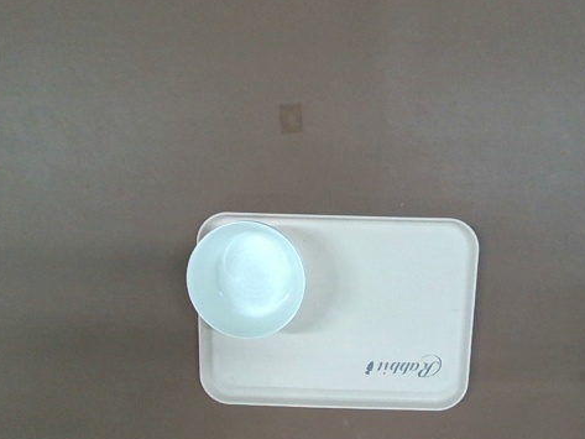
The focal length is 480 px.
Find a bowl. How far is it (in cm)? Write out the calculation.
Position in the image: (247, 281)
Endpoints: (187, 280), (304, 280)
Size in pixels = 304 - 187 = 117 px
True size: about 11.9 cm
Distance = focal length * true size / size in pixels = 480 * 11.9 / 117 = 48.8 cm
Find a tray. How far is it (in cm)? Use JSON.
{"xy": [397, 294], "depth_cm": 54.1}
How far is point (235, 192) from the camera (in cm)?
52.6
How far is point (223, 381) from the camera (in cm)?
56.5
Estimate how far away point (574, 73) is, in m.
0.495
